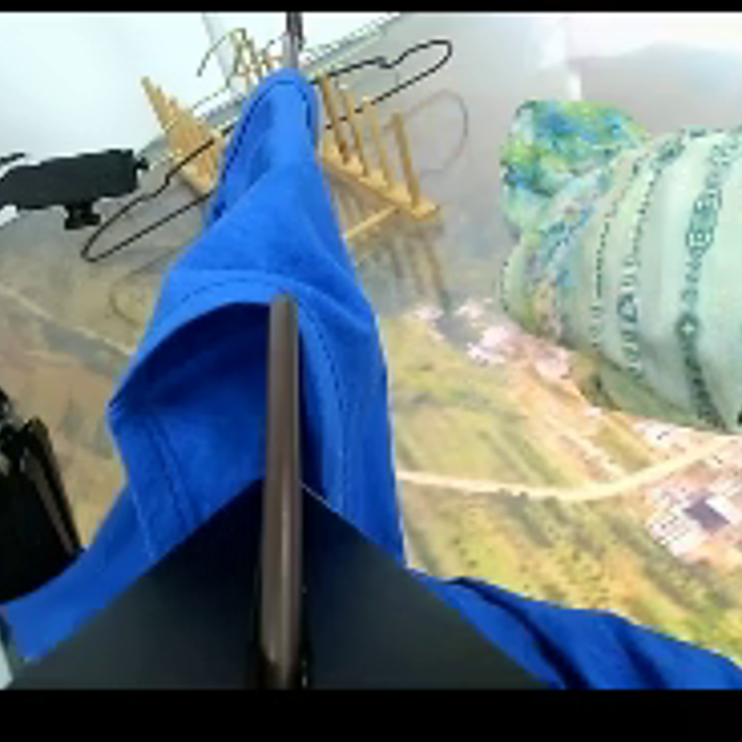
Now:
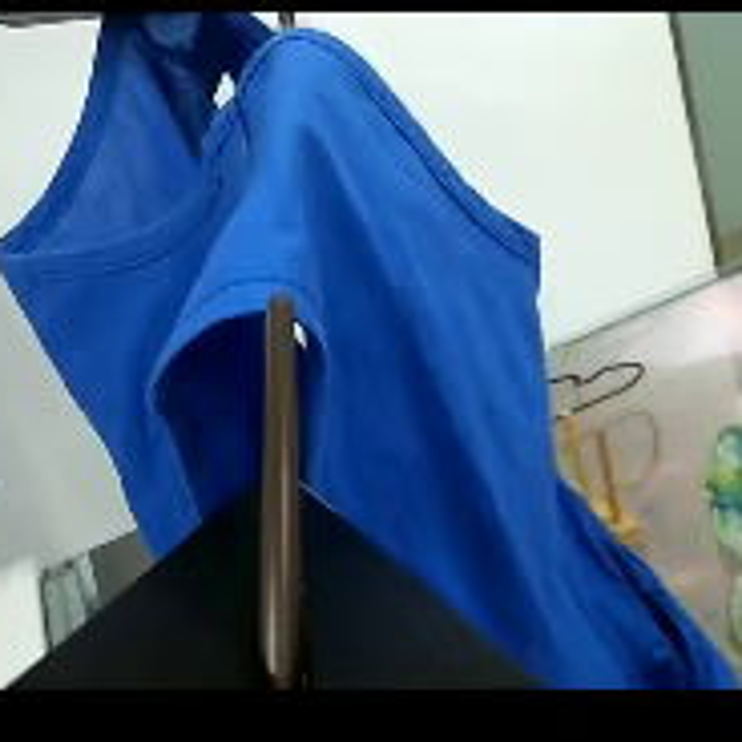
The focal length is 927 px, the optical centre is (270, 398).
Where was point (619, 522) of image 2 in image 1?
[416, 205]
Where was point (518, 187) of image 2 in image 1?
out of view
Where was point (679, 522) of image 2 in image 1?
[473, 201]
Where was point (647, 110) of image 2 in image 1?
out of view
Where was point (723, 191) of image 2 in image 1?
out of view
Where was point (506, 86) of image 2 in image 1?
out of view
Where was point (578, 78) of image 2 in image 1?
out of view
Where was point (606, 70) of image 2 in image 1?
out of view
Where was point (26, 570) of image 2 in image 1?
out of view
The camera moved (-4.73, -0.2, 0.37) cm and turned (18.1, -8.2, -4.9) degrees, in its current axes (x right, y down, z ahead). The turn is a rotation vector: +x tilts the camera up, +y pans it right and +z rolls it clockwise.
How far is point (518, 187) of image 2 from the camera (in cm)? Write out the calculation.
Match in image 1: out of view, so can't triangulate
Depth ≈ 108.4 cm
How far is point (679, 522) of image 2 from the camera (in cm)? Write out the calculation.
Match in image 1: (473, 201)
Lens distortion: small
Without the rotation = (473, 201) rotated by (-18.1, 8.2, 4.9) degrees = (619, 520)
Disparity in x = 619 − 679 = -60 px
Pixels from centre = 619 − 270 = 349 px
Depth = (focal length × move right − pixels from centre × move ahead) ÷ disparity = (927 × (-4.73) − 349 × 0.37) ÷ (-60) = (-4384.71 − 129.13) ÷ (-60) = -4513.84 ÷ (-60) = 75.2 cm
